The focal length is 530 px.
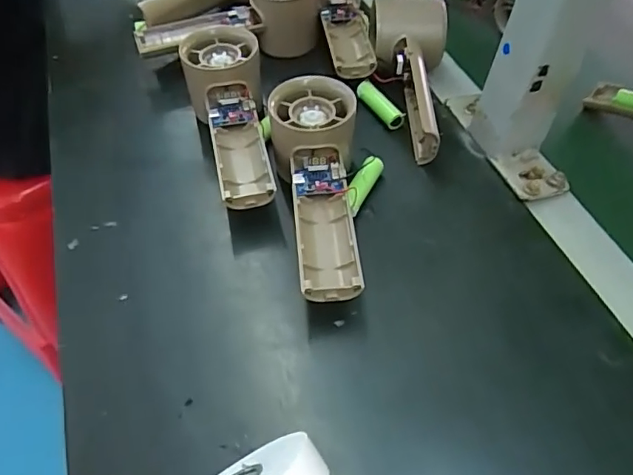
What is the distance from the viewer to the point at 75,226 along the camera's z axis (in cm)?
35.1

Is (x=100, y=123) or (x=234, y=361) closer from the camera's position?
(x=234, y=361)

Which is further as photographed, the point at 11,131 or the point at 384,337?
the point at 11,131

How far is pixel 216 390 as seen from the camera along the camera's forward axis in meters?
0.28

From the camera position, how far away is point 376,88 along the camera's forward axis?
16.47 inches

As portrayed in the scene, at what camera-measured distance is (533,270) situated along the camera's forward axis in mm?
328

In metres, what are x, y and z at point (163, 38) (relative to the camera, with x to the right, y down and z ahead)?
(-0.129, -0.166, 0.446)

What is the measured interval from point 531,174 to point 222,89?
225mm

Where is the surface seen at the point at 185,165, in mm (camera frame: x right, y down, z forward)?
(-96, -53, 390)

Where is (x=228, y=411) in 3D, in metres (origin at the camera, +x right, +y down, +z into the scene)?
(-0.046, 0.090, 0.277)

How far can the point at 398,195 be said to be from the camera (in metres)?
0.37

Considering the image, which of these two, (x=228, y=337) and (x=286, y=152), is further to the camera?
(x=286, y=152)

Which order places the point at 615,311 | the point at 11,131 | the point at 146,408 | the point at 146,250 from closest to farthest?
the point at 146,408
the point at 615,311
the point at 146,250
the point at 11,131

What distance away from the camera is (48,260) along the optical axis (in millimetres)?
824

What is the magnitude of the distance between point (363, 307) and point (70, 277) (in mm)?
183

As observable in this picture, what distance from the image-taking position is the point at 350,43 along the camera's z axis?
0.44 meters

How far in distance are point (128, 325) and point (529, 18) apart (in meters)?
0.30

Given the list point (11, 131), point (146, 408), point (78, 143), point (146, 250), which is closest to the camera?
point (146, 408)

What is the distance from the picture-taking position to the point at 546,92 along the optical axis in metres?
0.34

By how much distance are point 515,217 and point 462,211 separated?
34 mm

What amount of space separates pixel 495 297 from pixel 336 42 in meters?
0.25

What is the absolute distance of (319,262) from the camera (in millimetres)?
305

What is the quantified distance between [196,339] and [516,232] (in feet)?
0.69
